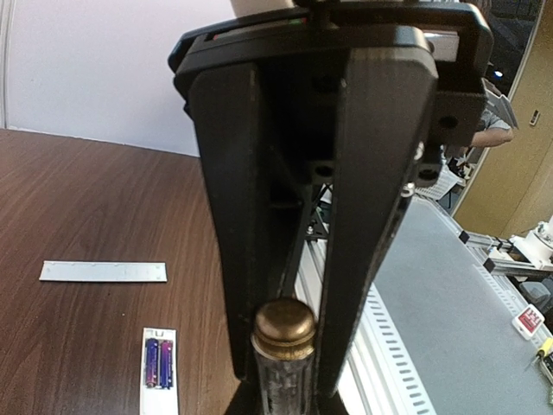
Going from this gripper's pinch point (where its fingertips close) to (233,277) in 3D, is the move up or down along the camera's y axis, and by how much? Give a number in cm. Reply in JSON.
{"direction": "up", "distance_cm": 3.9}

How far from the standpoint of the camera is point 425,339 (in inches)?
13.28

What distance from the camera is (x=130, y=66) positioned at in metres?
0.523

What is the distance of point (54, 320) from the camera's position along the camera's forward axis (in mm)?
210

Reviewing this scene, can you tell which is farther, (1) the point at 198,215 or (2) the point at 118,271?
(1) the point at 198,215

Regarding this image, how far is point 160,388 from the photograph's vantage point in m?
0.185

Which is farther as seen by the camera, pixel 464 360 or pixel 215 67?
pixel 464 360

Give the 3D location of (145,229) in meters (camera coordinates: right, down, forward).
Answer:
(-0.188, 0.018, 0.366)

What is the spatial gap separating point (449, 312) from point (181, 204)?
0.464 m

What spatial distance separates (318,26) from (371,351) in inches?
12.98

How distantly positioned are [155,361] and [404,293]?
0.359m

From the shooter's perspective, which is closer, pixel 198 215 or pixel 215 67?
pixel 215 67

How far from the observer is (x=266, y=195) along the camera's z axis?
6.9 cm

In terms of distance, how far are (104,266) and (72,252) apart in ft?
0.170

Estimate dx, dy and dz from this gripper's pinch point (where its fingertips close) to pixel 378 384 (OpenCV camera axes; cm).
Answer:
(10.0, 12.7, 17.3)

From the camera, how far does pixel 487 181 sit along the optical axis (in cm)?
230.4

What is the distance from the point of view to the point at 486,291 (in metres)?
0.486

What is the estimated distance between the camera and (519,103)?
76.29 inches

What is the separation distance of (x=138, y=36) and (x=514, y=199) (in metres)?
2.794

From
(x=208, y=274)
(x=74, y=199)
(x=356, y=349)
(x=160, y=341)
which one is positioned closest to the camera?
(x=160, y=341)

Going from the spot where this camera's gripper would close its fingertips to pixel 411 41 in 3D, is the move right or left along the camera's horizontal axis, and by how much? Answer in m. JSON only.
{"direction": "right", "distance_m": 0.027}

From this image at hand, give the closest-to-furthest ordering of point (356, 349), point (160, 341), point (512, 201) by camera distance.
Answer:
point (160, 341), point (356, 349), point (512, 201)

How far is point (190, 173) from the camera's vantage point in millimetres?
539

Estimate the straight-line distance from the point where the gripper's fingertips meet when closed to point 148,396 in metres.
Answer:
0.157

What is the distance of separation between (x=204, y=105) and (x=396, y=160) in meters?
0.047

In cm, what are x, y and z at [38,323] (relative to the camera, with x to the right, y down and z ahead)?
(-23.5, 10.3, 19.8)

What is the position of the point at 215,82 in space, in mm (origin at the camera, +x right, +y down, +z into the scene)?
(-17, -33, 67)
